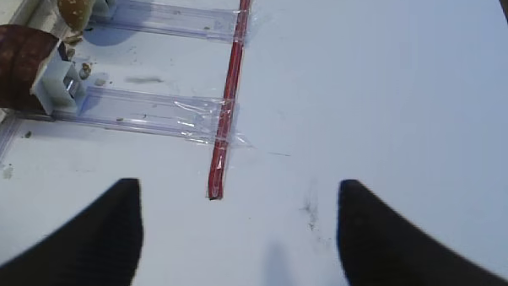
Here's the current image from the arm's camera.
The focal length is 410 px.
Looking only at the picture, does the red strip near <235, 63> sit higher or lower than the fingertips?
Higher
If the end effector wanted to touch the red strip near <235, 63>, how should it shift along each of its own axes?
Left 0.3 centimeters / down 3.5 centimeters / forward 26.0 centimeters
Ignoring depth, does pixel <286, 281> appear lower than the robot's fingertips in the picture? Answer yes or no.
Yes
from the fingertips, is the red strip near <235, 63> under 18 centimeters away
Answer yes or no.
No
